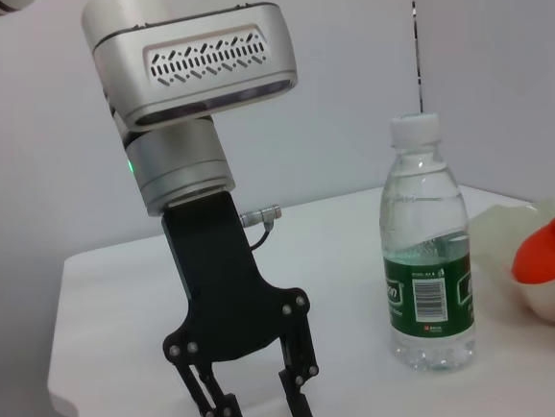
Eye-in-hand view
Which has the lower depth value, the bottle near (426,258) or the surface at (121,255)? Reply in plain English.
Answer: That would be the bottle near (426,258).
Which has the lower depth value, the surface at (547,66) or the surface at (339,300)? Reply in plain English.
Answer: That would be the surface at (339,300).
Which has the lower depth value, the surface at (400,393) or the surface at (260,162)? Reply in plain English.
Answer: That would be the surface at (400,393).
Would you say the surface at (296,94) lies more than 170 cm from where the camera is?
Answer: No
Need depth of the surface at (31,140) from the camera. Reply in plain English.
Answer: The depth is 80.9 cm.
